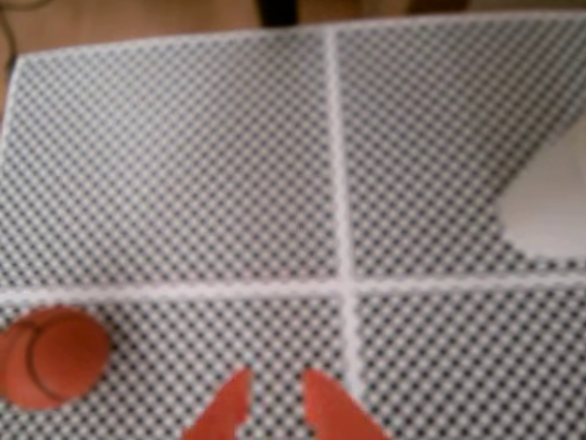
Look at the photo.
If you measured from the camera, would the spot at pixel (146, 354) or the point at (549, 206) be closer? The point at (549, 206)
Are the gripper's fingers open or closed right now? Open, with a gap between them
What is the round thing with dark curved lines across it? A small toy basketball
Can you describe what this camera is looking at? A slightly blurry view looks down on a surface with a fine black-and-white checkered pattern, divided by white lines. A small orange-red ball with dark curved lines sits at the lower left, and a smooth white object is partly in view at the right. The two red tips of the gripper poke in at the bottom.
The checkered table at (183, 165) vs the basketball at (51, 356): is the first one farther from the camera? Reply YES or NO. YES
